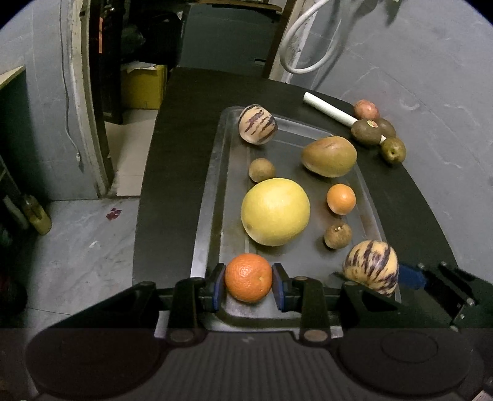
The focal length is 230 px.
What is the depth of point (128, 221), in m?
0.949
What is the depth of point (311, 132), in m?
0.332
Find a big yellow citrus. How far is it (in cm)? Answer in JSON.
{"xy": [275, 211], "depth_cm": 16.9}
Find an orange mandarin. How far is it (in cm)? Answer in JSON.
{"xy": [248, 276], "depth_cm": 13.6}
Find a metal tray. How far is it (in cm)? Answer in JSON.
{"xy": [213, 191], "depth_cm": 20.2}
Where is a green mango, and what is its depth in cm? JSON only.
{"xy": [329, 156], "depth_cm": 25.0}
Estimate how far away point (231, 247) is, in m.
0.194
